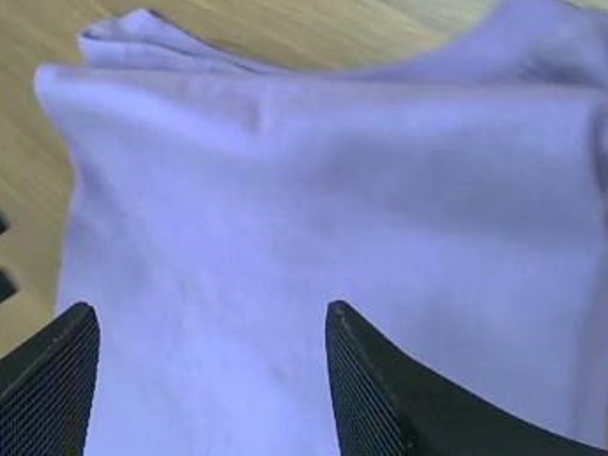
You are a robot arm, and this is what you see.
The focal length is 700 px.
### quick check: the point at column 389, row 96 or the point at column 545, row 110 closer to cam?
That's the point at column 545, row 110.

### quick check: the point at column 152, row 151 or the point at column 122, row 405 closer to cam?
That's the point at column 152, row 151.

### quick check: the point at column 444, row 267 or the point at column 387, row 423 closer to cam?
That's the point at column 387, row 423.

### Is the camera more than 45 centimetres away from the point at column 110, row 142? Return a boolean.
False

### how far away is the point at column 110, row 142 from the point at column 545, row 110
(in centimetres) No need to be exact.
About 18 centimetres.

### Distance between the point at column 152, row 151 and the point at column 122, row 405 please
(in centimetres) No need to be exact.
Roughly 12 centimetres.

